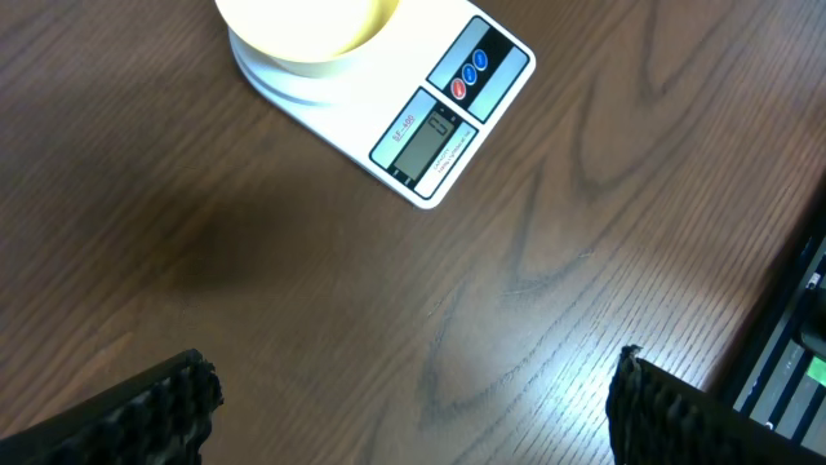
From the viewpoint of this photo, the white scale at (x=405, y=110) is 30.8 cm away.
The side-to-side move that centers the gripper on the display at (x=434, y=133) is 1.3 cm right.
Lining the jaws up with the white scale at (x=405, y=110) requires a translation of 0.8 cm left and 1.7 cm up.
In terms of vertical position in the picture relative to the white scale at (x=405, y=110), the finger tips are further down.
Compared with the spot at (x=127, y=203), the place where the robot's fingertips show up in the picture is lower.
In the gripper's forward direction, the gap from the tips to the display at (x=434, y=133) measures 24.0 cm.
